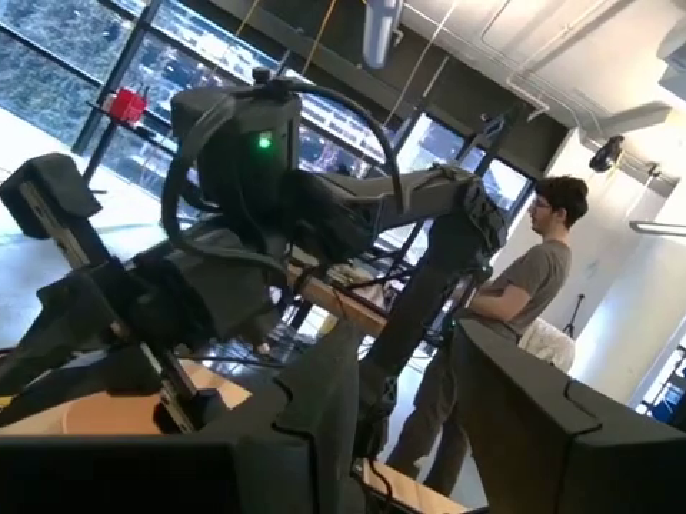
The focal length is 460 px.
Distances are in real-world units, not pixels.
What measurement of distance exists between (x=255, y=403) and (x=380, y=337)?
51.9 centimetres

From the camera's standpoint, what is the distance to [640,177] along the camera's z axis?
433.9 cm

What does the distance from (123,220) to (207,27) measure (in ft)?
6.32

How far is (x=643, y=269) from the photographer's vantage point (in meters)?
4.12

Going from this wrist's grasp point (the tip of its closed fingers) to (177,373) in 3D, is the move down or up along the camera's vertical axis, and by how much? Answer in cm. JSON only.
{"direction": "down", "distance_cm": 4.5}

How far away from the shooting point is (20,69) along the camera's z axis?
4.19m

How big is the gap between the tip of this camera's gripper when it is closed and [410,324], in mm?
468

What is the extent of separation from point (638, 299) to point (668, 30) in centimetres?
231.1

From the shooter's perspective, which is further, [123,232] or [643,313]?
[643,313]

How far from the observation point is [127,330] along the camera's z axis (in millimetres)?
248

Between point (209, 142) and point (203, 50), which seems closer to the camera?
point (209, 142)

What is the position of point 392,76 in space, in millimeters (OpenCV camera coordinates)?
(477, -1734, 4433)

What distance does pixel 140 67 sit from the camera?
425.7cm

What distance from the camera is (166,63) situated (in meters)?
4.26

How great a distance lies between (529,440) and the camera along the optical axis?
0.219ft

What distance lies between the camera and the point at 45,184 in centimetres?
23.0

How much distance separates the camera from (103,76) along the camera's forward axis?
4.23 m

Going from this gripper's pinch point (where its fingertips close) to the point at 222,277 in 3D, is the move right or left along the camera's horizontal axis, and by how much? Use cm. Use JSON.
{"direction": "left", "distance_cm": 7.7}

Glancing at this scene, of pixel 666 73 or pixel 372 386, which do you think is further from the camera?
pixel 666 73

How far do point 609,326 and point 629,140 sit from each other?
68.44 inches

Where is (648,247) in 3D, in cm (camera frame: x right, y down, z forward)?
(286.2, -8.7, 415.4)

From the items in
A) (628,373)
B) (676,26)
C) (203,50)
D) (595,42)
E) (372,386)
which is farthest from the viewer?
(203,50)

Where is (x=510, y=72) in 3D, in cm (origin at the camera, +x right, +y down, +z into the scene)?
(157.0, -172.8, 423.8)

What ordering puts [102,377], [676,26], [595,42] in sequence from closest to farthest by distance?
[102,377]
[676,26]
[595,42]

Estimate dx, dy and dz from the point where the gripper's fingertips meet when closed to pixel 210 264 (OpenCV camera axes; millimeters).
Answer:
(-83, -16, 129)

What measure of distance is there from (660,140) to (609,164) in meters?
0.58

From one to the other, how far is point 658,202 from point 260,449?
528.2 centimetres
